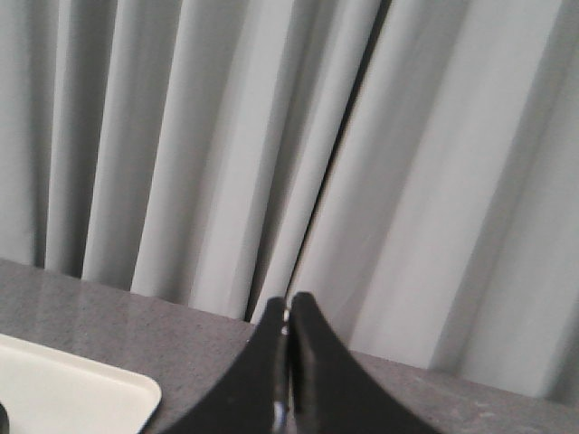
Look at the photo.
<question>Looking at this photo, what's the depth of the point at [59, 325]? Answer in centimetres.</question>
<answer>Its depth is about 57.9 centimetres.</answer>
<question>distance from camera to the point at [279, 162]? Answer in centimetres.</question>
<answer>It's roughly 67.2 centimetres from the lens.</answer>
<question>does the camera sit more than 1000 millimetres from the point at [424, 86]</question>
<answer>Nope.</answer>
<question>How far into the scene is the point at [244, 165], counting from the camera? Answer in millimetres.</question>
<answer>Approximately 645 millimetres.</answer>
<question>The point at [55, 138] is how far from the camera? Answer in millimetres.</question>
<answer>The depth is 662 millimetres.</answer>
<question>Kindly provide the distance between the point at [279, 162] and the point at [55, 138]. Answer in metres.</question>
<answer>Just about 0.331 metres.</answer>
